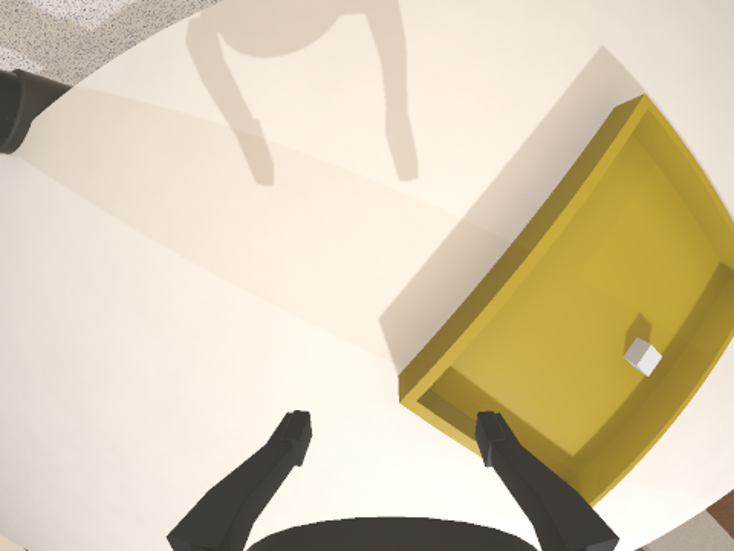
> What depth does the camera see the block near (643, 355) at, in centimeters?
Roughly 20 cm.
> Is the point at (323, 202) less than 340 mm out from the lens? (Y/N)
Y.
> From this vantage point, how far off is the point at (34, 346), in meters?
Roughly 0.27 m.
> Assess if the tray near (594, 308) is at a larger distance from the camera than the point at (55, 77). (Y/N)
N.
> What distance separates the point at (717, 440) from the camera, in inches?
Roughly 9 in.
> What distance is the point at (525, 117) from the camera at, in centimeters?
Roughly 21 cm.
